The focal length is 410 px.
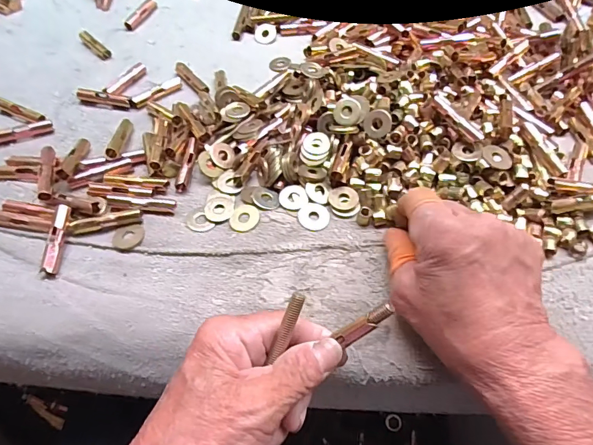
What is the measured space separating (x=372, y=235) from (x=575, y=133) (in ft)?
0.651

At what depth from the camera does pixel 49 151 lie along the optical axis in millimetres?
317

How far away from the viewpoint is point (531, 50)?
39.4 centimetres

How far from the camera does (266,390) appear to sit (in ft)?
0.612

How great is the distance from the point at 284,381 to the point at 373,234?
0.133m

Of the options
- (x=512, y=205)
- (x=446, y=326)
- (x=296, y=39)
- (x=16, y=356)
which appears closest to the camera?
(x=446, y=326)

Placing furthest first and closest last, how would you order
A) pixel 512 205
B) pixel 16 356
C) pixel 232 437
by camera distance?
pixel 512 205
pixel 16 356
pixel 232 437

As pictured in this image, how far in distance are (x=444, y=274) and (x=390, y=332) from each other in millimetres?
62

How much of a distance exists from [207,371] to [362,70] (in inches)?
10.54

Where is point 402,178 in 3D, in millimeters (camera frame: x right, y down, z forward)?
(78, -32, 302)

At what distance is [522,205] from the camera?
0.293 meters

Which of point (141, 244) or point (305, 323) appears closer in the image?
point (305, 323)

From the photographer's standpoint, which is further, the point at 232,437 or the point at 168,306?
the point at 168,306

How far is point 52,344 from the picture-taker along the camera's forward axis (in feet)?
0.831

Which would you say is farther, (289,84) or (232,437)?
(289,84)

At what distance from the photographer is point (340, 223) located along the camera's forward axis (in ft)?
0.979

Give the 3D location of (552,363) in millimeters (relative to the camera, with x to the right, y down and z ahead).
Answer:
(123, 68, 199)

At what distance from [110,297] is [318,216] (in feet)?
0.489

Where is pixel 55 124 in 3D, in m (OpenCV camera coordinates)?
(-0.209, -0.085, 0.358)

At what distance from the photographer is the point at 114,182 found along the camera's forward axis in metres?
0.313

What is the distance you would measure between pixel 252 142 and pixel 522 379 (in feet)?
0.791

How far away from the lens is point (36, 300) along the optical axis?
0.852 ft

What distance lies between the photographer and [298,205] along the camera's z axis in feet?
1.000
